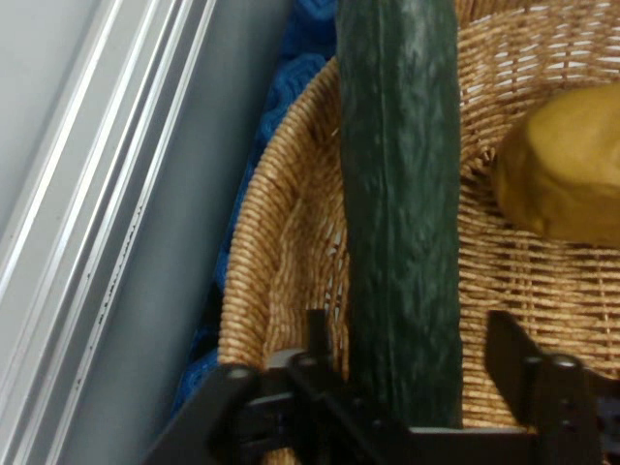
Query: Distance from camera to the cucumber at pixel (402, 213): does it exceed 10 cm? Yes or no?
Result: Yes
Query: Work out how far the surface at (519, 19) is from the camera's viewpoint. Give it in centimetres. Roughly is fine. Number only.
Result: 26
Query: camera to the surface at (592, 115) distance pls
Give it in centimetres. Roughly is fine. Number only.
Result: 21
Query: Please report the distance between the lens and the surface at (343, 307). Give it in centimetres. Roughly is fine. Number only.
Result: 24
